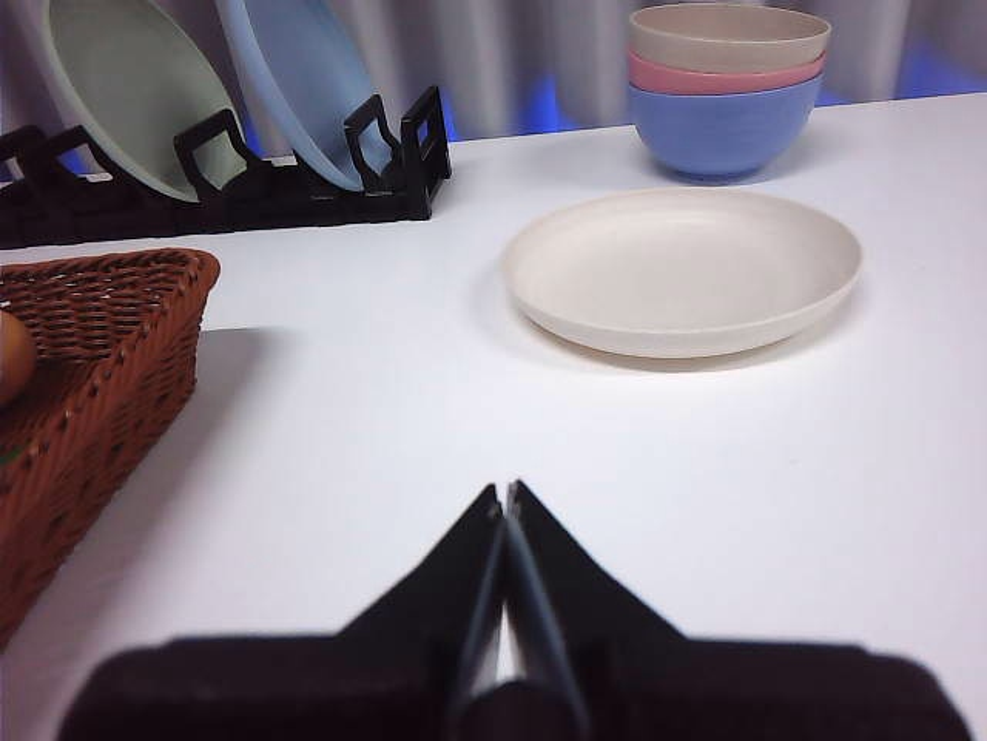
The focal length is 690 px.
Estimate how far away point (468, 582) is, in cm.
9.1
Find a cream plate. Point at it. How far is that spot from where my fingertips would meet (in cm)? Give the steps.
Where the fingertips would meet: pixel (511, 535), depth ≈ 12.3 cm
Cream plate: pixel (687, 270), depth ≈ 43.8 cm
Ahead = object depth − fingertip depth = 43.8 − 12.3 = 31.5 cm
Right of the fingertips ≈ 11.3 cm
Down from the fingertips ≈ -9.1 cm
Total distance = √(ahead² + right² + down²) = √(31.5² + 11.3² + (-9.1)²) = 34.7 cm
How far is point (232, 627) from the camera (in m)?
0.250
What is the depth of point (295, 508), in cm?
29.9
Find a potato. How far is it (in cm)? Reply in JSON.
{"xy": [14, 358], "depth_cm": 33.2}
